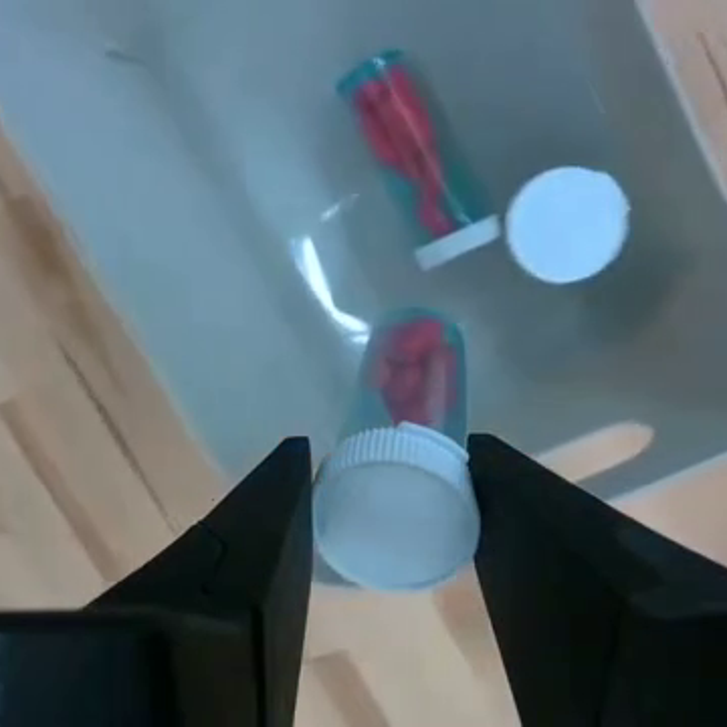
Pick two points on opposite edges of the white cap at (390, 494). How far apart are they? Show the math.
Actual span ~ 2.4 cm
Endpoints: (378, 429), (408, 590)
Apparent span = sqrt((408 - 378)**2 + (590 - 429)**2) = 164 px
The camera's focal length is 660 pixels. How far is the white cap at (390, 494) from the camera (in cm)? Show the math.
Distance from the camera = focal length * actual span / apparent span = 660 * 2.4 / 164 = 9.7 cm
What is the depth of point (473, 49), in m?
0.201
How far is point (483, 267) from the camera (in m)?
0.216
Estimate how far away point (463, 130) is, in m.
0.207
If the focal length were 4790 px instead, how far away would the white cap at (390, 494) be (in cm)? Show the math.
Distance from the camera = focal length * actual span / apparent span = 4790 * 2.4 / 164 = 70.1 cm
